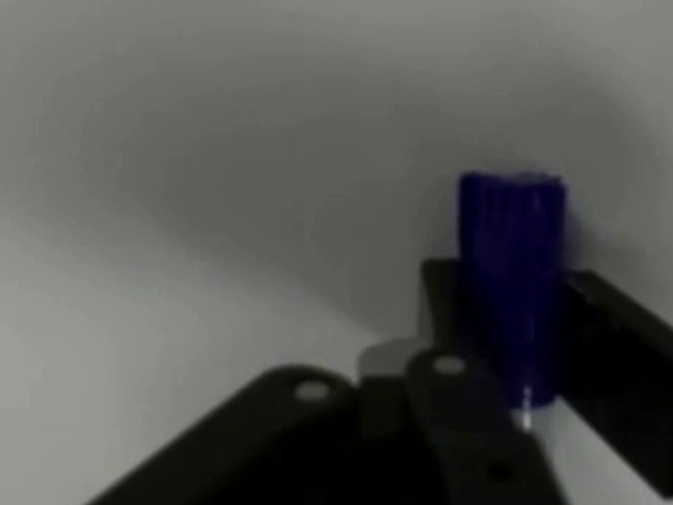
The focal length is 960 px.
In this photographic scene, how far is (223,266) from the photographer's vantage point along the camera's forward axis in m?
0.175

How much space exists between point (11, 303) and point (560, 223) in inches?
3.96

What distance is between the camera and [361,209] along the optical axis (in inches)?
6.70

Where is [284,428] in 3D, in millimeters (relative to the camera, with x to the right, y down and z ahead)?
(-6, 20, 113)

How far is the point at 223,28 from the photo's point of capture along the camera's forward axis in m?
0.162

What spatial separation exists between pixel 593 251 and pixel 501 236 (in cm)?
2.4

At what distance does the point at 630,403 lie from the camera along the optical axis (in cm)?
13.5

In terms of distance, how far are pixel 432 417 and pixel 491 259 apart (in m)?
0.048

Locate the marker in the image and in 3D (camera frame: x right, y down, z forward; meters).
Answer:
[512, 282], at (0.028, 0.005, 0.156)

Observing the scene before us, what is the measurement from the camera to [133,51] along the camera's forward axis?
0.164 metres

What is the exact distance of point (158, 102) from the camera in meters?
0.167

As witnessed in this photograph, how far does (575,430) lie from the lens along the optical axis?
168mm

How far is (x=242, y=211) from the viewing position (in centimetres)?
17.2

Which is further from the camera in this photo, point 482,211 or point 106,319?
point 106,319

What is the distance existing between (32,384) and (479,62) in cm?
10.2

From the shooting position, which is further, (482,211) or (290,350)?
(290,350)

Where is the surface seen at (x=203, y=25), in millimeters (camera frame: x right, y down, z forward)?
(-22, -39, 162)

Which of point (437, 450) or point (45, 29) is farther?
point (45, 29)
